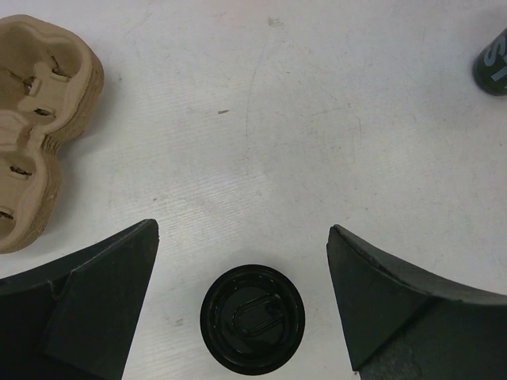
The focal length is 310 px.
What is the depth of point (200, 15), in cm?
36.7
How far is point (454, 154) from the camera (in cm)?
35.8
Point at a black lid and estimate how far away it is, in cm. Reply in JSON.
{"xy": [252, 312], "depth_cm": 28.0}
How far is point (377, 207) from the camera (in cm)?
34.4
